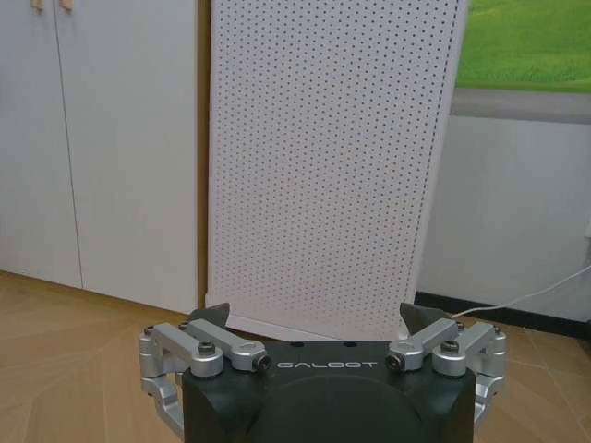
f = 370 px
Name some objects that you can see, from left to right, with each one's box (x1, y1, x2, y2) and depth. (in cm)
- white cabinet: [0, 0, 80, 287]; 113.3 cm
- white cabinet: [56, 0, 197, 311]; 90.3 cm
- white perforated board: [207, 0, 467, 340]; 81.3 cm
- green grass picture: [457, 0, 591, 92]; 107.6 cm

